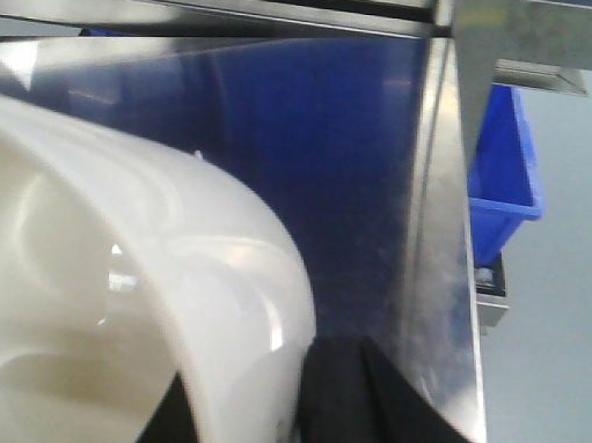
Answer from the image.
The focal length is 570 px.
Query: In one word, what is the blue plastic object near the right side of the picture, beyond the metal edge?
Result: Bin
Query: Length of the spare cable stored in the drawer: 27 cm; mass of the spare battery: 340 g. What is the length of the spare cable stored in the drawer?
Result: 27 cm
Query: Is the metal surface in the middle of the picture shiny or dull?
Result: The metal surface is shiny.
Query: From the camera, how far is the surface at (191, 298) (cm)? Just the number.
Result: 8.0
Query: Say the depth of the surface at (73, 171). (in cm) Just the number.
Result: 8.1
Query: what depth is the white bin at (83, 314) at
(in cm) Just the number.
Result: 16.7
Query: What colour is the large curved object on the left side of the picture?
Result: The large curved object is white.
